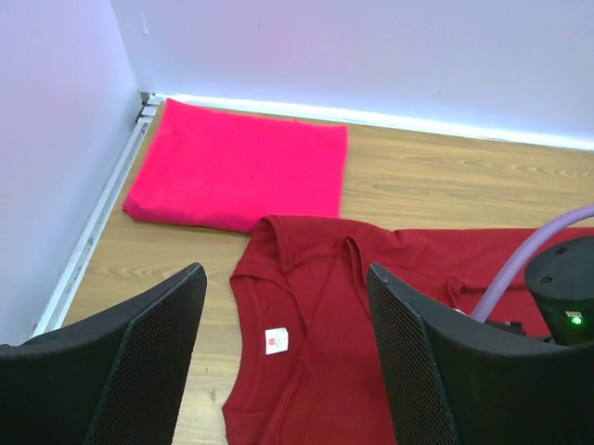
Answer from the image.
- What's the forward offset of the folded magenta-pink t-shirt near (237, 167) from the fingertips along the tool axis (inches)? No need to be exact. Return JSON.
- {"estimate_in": 12}
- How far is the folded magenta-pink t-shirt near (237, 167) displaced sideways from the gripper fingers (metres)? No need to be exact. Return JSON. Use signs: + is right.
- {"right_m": -0.08}
